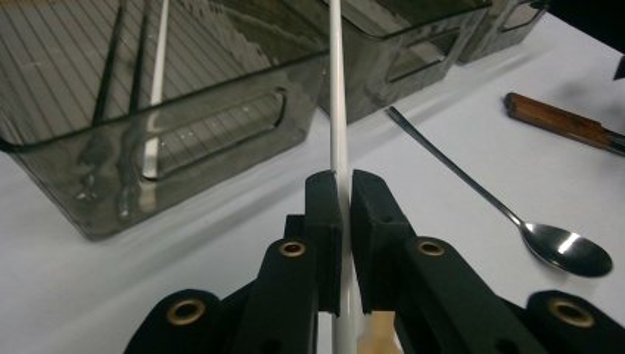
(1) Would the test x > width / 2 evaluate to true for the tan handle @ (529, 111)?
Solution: Yes
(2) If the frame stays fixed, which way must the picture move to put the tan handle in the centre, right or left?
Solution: Left
